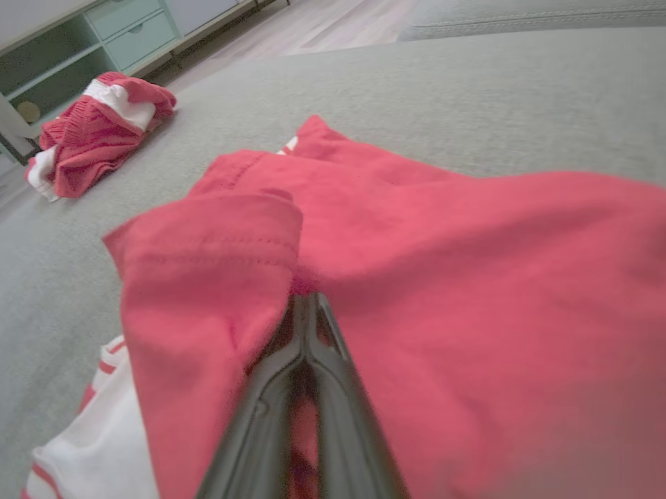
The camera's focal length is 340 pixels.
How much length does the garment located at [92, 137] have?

14.7 cm.

